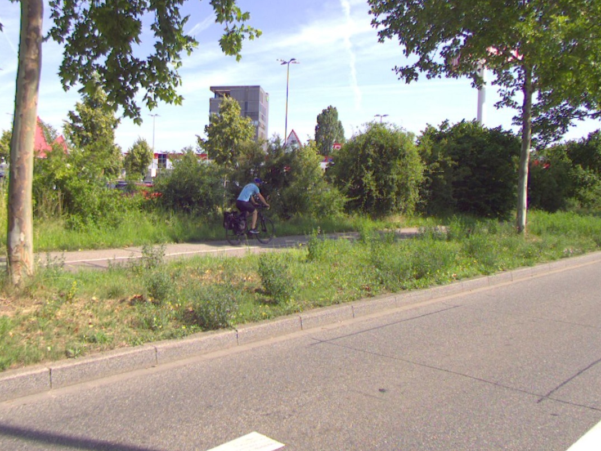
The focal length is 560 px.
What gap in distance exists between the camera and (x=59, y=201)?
45.8 ft

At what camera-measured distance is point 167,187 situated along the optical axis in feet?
55.1

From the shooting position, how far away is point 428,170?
90.8 ft

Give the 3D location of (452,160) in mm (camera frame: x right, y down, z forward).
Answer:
(6912, -2933, 27618)

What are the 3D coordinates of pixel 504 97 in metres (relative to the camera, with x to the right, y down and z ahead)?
(6.12, -3.80, 18.35)

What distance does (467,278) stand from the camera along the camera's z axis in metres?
9.65

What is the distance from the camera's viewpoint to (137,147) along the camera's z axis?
163ft

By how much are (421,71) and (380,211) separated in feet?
28.5

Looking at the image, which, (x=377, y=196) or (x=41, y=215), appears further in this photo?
(x=377, y=196)

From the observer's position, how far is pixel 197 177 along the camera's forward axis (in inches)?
664

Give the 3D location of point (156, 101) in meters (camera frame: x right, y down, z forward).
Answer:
(-2.26, -1.87, 8.46)

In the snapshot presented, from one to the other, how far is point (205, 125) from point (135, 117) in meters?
20.4

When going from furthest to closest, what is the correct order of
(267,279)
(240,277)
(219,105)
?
(219,105)
(240,277)
(267,279)

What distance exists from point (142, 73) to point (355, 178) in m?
16.4

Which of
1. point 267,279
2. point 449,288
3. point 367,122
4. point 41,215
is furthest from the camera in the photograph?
point 367,122

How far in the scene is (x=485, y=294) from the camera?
9.04 meters

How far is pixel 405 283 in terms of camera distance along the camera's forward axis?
848 cm

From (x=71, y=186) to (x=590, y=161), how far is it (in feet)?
154

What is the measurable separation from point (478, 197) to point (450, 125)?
167 inches

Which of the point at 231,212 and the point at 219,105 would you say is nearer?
the point at 231,212

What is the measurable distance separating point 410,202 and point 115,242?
13937 millimetres

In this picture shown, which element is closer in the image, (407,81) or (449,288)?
(449,288)

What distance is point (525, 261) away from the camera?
39.1 ft
